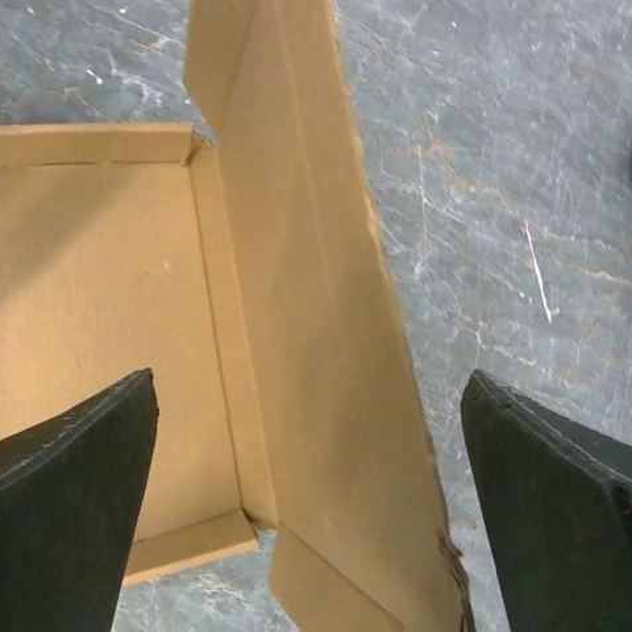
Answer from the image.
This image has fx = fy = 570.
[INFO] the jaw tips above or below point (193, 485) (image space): Above
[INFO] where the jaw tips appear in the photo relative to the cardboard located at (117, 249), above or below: Below
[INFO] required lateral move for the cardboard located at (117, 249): Left
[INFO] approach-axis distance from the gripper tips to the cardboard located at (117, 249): 12.9 centimetres
